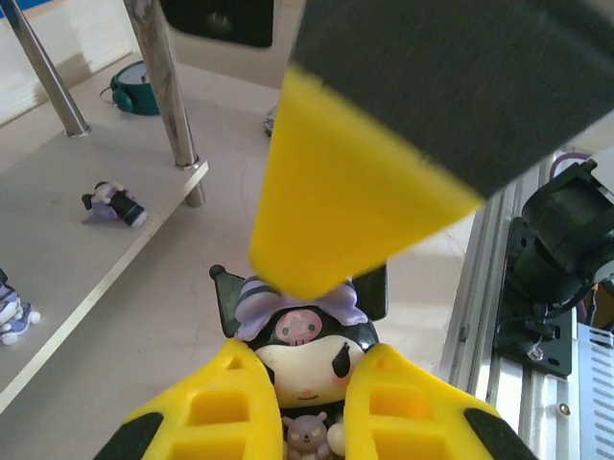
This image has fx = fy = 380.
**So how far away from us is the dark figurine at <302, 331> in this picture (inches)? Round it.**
Approximately 4 inches.

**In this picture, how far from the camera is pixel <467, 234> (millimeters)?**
It's 474 millimeters away.

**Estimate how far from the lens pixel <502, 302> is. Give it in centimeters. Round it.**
Estimated at 40 centimeters.

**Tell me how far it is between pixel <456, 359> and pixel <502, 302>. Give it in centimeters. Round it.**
It comes to 9 centimeters.

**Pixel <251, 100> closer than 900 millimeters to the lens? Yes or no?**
Yes.

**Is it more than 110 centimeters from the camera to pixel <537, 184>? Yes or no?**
No.

